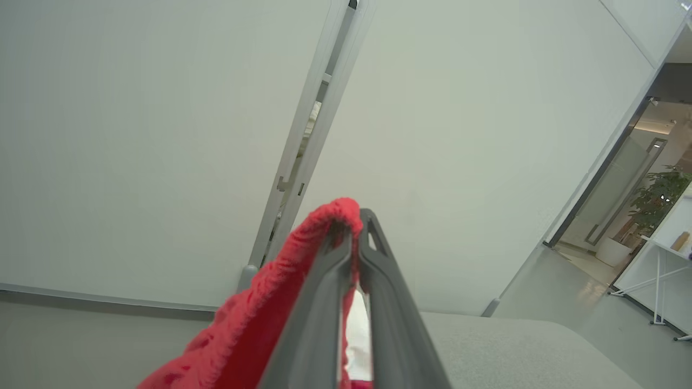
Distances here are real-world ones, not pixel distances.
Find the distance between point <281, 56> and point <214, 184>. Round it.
Around 32 centimetres
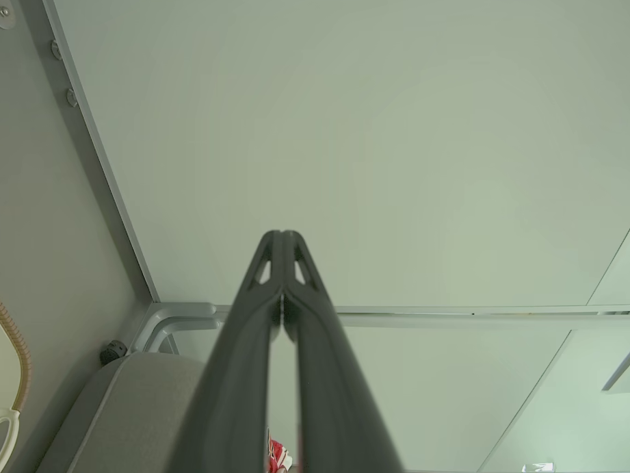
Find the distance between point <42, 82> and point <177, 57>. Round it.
Around 28 centimetres
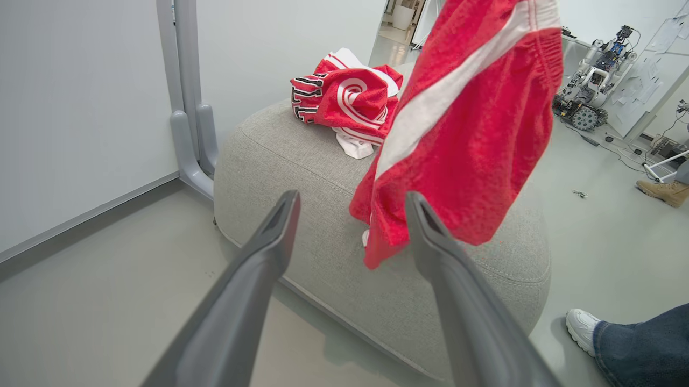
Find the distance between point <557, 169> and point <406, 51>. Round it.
Around 276 centimetres
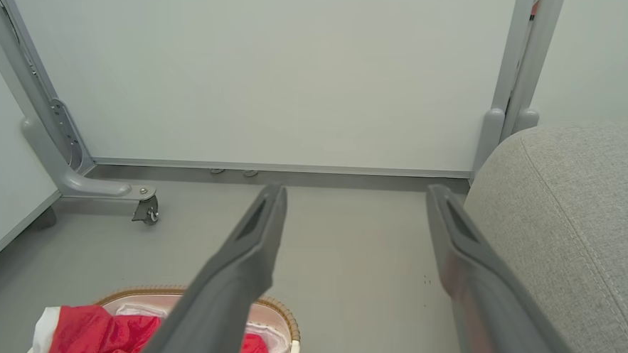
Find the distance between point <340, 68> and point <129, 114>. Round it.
Around 50 centimetres
